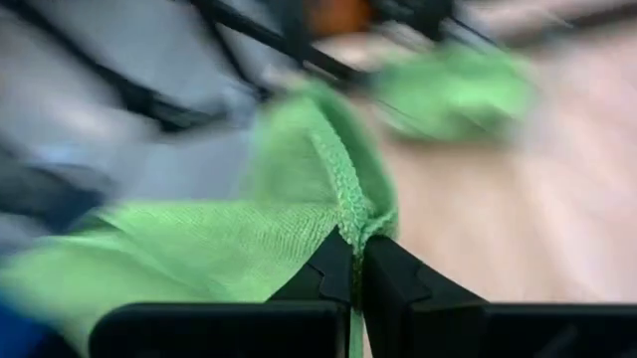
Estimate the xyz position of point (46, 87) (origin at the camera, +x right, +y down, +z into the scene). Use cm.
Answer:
(-206.9, -70.9, 240.6)

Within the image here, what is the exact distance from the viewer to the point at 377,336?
7.8cm

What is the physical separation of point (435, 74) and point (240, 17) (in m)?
0.332

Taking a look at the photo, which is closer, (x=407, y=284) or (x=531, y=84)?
(x=407, y=284)

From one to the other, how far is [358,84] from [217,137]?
0.344 meters

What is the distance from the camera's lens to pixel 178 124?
0.731m

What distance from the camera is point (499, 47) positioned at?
558 mm

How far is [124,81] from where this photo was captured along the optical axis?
654 mm

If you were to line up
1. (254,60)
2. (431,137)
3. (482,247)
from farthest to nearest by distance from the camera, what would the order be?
(254,60), (431,137), (482,247)

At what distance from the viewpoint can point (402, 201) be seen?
476mm

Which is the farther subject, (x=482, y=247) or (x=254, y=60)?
(x=254, y=60)

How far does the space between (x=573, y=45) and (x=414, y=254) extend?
456mm

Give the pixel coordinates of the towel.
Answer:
(355, 221)

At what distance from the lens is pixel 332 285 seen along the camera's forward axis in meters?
0.064

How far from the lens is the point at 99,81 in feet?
2.088

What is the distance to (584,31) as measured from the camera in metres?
0.534

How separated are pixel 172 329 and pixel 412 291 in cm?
4.4

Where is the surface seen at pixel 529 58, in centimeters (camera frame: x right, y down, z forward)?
(36.1, -21.3, 55.4)
